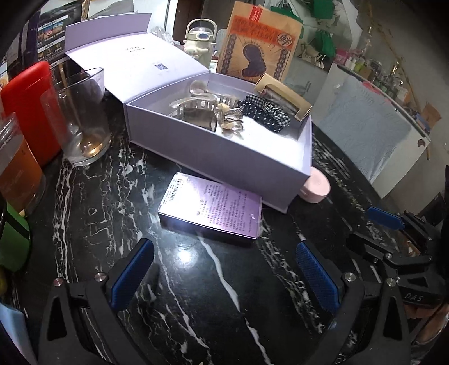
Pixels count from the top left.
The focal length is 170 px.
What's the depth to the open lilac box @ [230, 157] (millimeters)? 161 mm
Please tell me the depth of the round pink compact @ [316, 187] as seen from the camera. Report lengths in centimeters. 18.8 cm
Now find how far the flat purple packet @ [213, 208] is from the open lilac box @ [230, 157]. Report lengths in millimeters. 50 mm
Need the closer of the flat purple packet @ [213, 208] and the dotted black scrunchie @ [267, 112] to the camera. the flat purple packet
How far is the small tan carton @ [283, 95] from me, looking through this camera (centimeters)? 24.7 cm
